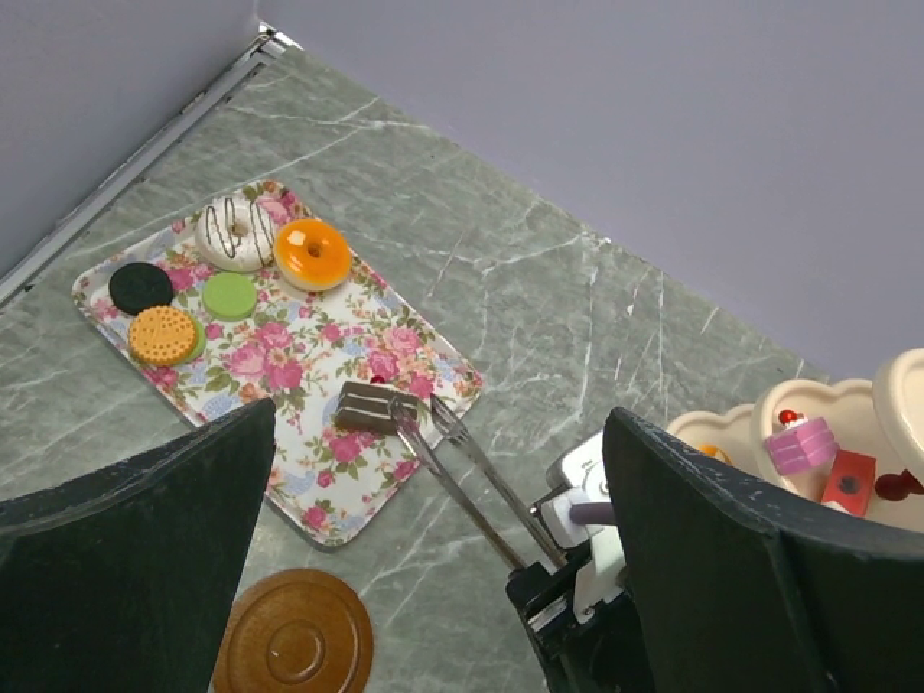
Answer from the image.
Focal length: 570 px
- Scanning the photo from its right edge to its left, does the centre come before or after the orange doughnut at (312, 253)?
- Before.
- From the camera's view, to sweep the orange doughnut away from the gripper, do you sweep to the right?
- No.
